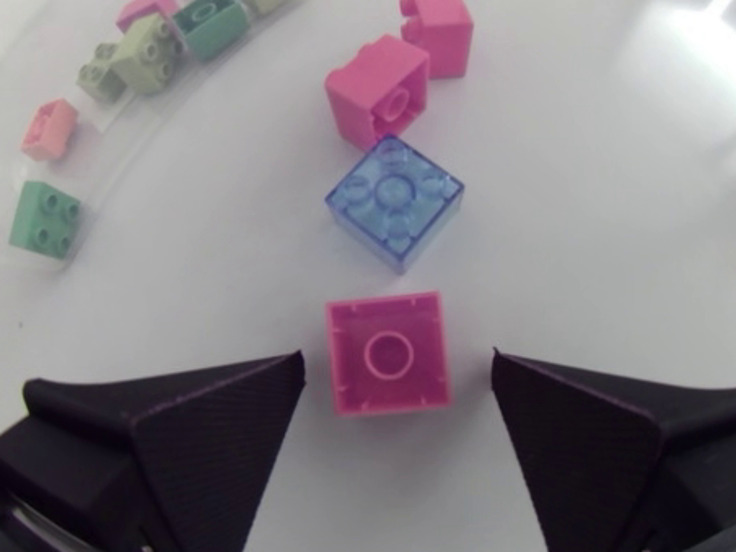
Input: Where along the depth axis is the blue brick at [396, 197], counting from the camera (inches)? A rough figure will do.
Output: 4 inches
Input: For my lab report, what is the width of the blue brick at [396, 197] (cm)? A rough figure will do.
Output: 3 centimeters
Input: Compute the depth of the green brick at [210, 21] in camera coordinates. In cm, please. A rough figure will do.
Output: 13 centimeters
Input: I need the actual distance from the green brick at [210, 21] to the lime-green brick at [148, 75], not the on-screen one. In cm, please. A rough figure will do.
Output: 4 centimeters
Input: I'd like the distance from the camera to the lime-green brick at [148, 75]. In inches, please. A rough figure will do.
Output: 5 inches
